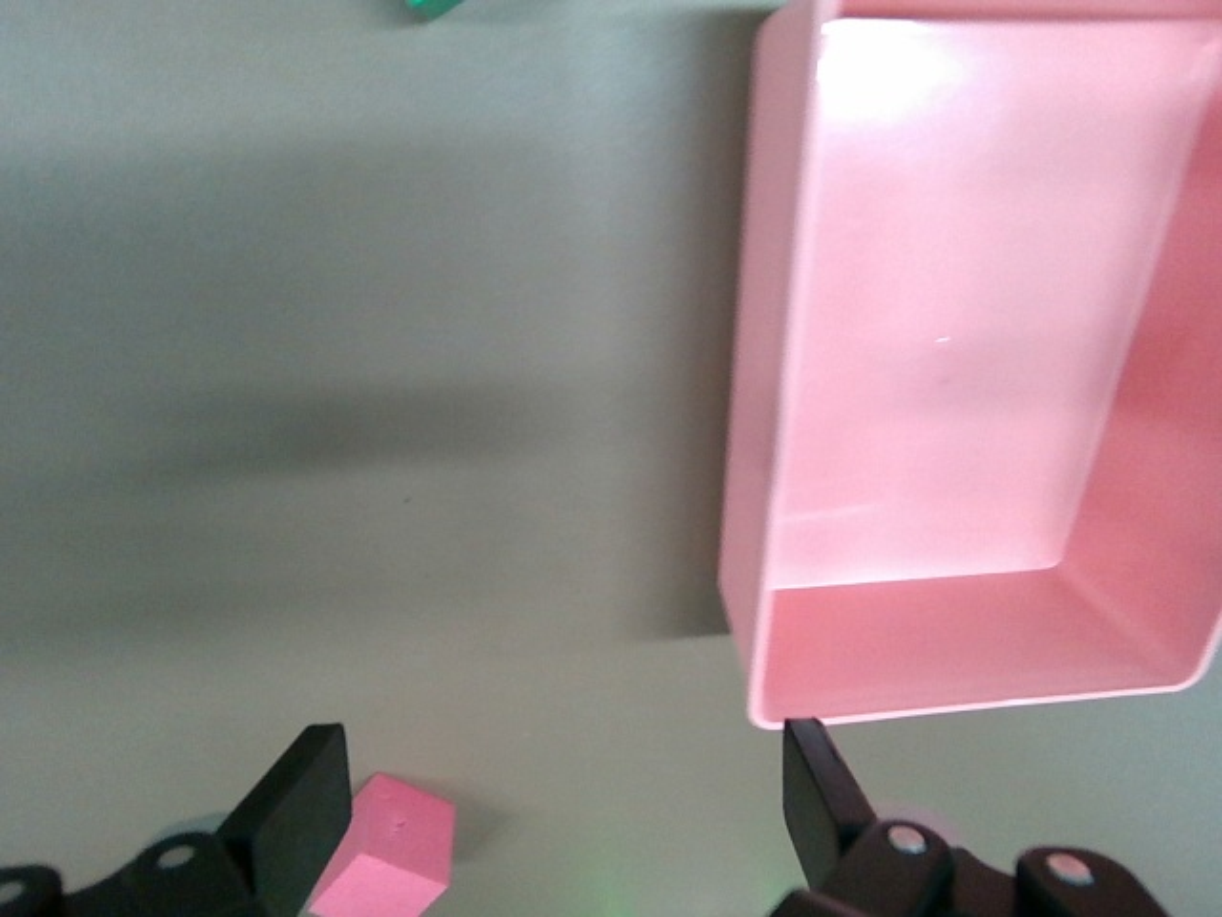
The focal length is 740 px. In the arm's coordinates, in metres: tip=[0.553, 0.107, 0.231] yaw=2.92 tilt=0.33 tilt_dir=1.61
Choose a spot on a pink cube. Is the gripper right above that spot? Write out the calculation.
Pink cube: pixel (388, 868)
Spot straight below the gripper: (547, 386)
Error right in the image ≈ -0.107 m
Error up in the image ≈ -0.274 m
Image right, in the arm's axes = (cos(yaw), sin(yaw)) = (cos(2.92), sin(2.92)) = (-0.976, 0.220)
Image up, in the arm's axes = (-sin(yaw), cos(yaw)) = (-0.220, -0.976)
Move = error right × image right + error up × image up = -0.107 × (-0.976, 0.220) + (-0.274) × (-0.220, -0.976) = (0.165, 0.244) m
Goal = tip + move = (0.553, 0.107) + (0.165, 0.244) = (0.718, 0.351) m
Length of the move = √(0.165² + 0.244²) = 0.295 m
Lined up (within 0.02 m)? 0.295 ≥ 0.02, so no
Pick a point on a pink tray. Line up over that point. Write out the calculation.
Pink tray: pixel (974, 476)
Spot straight below the gripper: (547, 386)
Error right in the image ≈ 0.244 m
Error up in the image ≈ -0.067 m
Image right, in the arm's axes = (cos(yaw), sin(yaw)) = (cos(2.92), sin(2.92)) = (-0.976, 0.220)
Image up, in the arm's axes = (-sin(yaw), cos(yaw)) = (-0.220, -0.976)
Move = error right × image right + error up × image up = 0.244 × (-0.976, 0.220) + (-0.067) × (-0.220, -0.976) = (-0.223, 0.119) m
Goal = tip + move = (0.553, 0.107) + (-0.223, 0.119) = (0.330, 0.226) m
Length of the move = √((-0.223)² + 0.119²) = 0.253 m
Lined up to begin with (within 0.02 m)? 0.253 ≥ 0.02, so no
